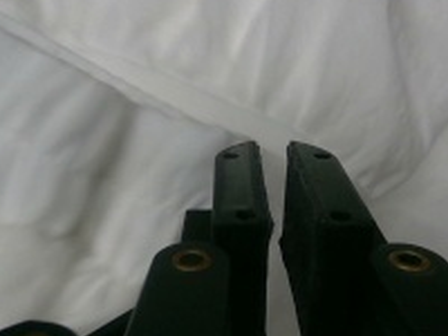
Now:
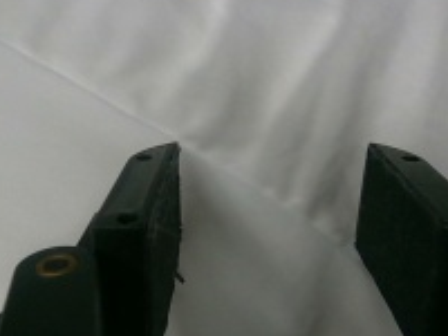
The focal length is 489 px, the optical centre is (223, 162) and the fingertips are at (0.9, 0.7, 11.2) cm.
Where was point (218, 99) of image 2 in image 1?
[199, 49]
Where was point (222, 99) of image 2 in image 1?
[202, 49]
